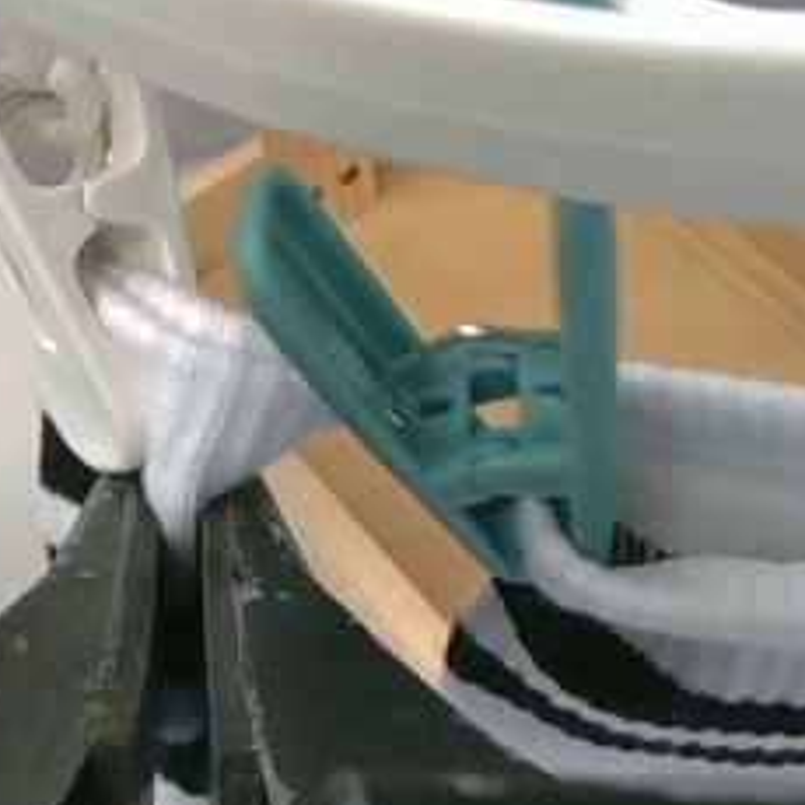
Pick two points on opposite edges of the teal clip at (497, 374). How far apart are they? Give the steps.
Physical size ≈ 2.6 cm
Edge pixels: (300, 371), (614, 376)
Size in pixels = √((614 − 300)² + (376 − 371)²) = 314 px
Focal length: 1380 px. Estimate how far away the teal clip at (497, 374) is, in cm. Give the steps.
Depth = focal length × physical size / size in pixels = 1380 × 2.6 / 314 = 11.4 cm
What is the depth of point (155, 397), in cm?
12.8
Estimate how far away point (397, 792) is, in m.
0.034
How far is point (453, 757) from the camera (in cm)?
7.5
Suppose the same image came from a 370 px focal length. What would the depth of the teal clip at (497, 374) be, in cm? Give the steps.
Depth = focal length × physical size / size in pixels = 370 × 2.6 / 314 = 3.1 cm
